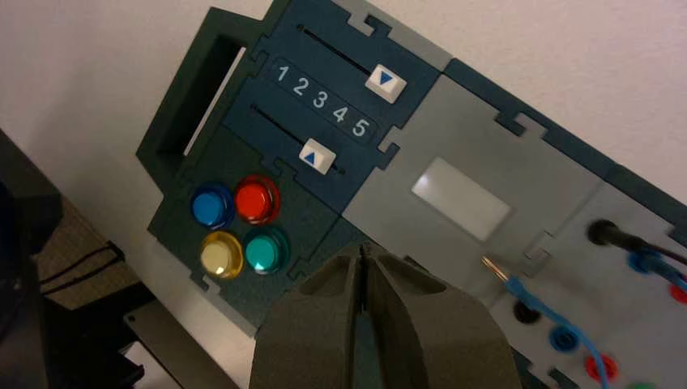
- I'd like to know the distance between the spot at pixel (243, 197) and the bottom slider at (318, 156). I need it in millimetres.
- 58 millimetres
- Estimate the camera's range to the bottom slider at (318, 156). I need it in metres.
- 0.20 metres
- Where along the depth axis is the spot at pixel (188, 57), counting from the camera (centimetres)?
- 23 centimetres
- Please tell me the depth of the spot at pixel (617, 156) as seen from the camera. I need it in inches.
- 10 inches
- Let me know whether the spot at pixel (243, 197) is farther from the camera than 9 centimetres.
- yes
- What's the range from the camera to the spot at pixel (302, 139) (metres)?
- 0.21 metres
